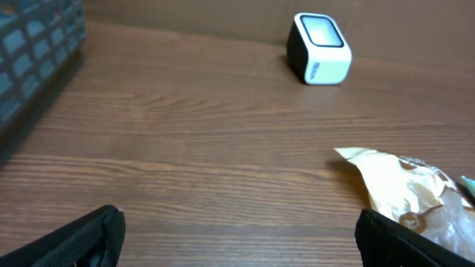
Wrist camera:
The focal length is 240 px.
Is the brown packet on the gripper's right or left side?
right
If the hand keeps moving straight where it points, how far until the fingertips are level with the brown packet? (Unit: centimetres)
11.0 centimetres
